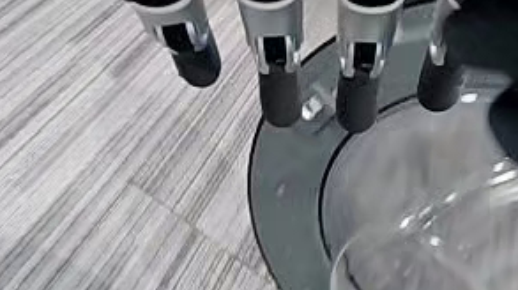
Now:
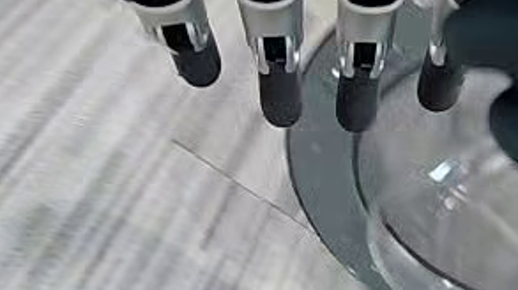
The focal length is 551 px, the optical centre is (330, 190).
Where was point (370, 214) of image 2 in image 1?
[334, 268]
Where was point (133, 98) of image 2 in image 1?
[93, 135]
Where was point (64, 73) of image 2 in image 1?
[21, 104]
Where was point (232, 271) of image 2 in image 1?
out of view
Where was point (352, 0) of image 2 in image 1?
on the gripper
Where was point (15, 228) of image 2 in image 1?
out of view
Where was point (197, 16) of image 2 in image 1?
on the gripper
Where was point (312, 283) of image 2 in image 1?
out of view
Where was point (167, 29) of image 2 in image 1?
on the gripper
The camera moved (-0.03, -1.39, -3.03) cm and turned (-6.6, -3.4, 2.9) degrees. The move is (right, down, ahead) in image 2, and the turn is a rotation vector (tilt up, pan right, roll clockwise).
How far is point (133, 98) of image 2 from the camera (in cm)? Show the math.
Same point in image 1: (93, 135)
Lens distortion: small
Without the rotation = (93, 135) rotated by (6.6, 3.4, -2.9) degrees = (123, 83)
Shift in y = 83 − 98 = -15 px
Pixels from centre = 83 − 190 = -107 px
Depth = (focal length × move down − pixels from centre × move ahead) ÷ shift = (551 × (-1.39) − (-107) × (-3.03)) ÷ (-15) = (-765.89 − 324.21) ÷ (-15) = -1090.1 ÷ (-15) = 72.7 cm
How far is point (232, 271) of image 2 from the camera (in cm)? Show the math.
Same point in image 1: out of view, so can't triangulate
Estimated depth ≈ 71.6 cm
